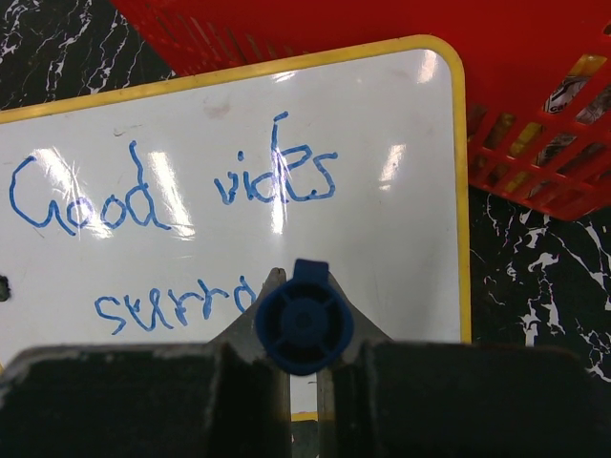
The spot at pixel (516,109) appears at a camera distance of 19 centimeters.
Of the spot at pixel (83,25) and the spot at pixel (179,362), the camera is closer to the spot at pixel (179,362).
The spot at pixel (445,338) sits 21 centimeters from the camera.
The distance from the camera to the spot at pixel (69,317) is 22 centimeters.
